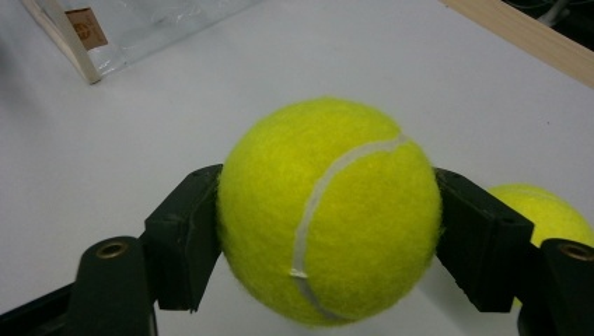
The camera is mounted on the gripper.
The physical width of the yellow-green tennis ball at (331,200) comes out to 2.3 inches.
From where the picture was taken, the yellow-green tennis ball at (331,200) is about 2.7 inches away.
